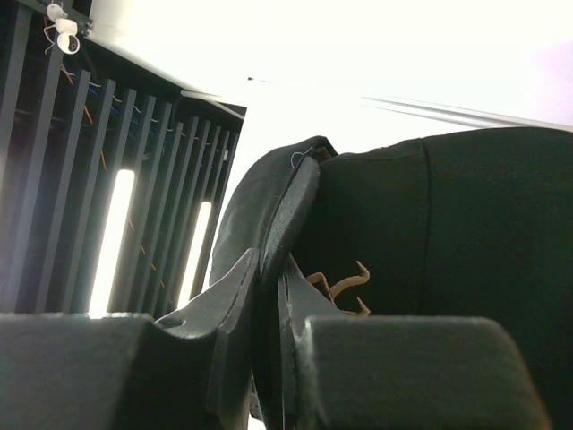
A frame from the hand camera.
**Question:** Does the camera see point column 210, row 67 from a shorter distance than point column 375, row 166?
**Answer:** No.

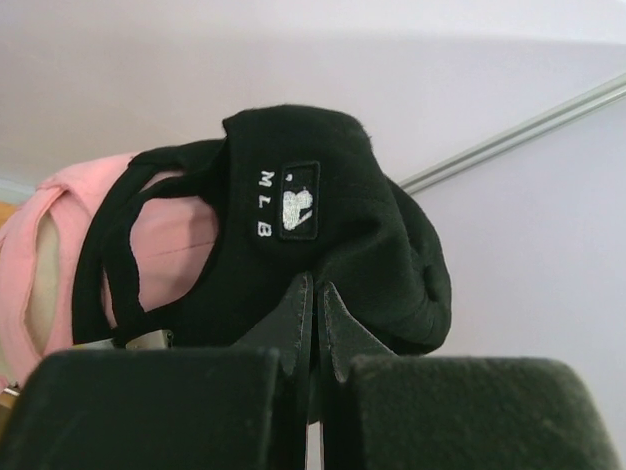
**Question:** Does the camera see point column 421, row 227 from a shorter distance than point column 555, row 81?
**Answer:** Yes.

